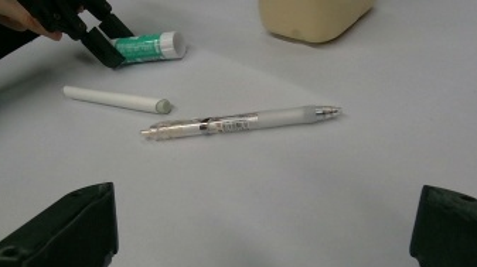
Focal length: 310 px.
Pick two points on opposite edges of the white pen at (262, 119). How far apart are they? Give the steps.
True size: about 14.6 cm
Edges: (142, 133), (342, 111)
Apparent size = sqrt((342 - 142)^2 + (133 - 111)^2) = 201 px
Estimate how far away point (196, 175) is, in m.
0.205
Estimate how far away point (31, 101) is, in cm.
35.0
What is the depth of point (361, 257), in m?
0.143
